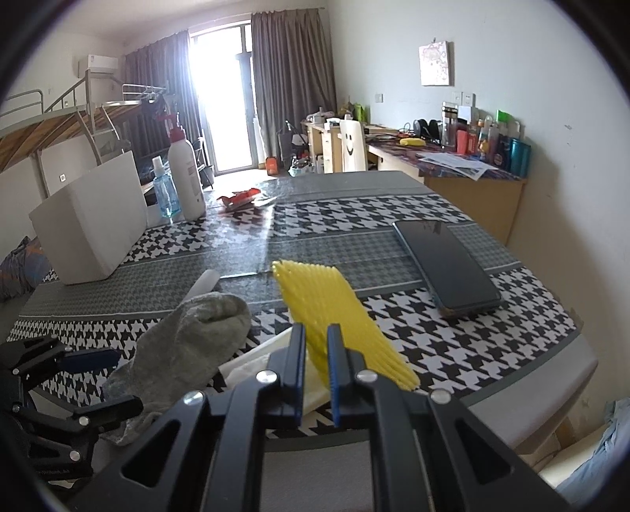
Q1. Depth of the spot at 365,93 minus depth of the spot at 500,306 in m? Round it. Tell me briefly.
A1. Something like 1.78 meters.

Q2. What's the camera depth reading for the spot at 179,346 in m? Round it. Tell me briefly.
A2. 0.15 meters from the camera.

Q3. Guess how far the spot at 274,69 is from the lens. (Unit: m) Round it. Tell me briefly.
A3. Close to 2.57 meters.

